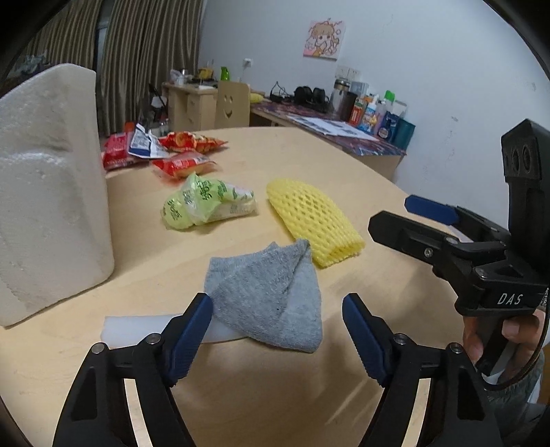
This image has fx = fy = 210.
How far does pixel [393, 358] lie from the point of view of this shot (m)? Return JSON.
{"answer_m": 0.061}
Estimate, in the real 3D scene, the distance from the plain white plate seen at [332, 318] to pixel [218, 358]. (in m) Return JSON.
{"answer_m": null}
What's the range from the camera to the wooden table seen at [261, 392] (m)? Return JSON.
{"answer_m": 0.102}
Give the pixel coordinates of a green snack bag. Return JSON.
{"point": [206, 203]}
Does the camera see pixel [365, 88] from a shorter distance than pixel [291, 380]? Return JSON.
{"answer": false}
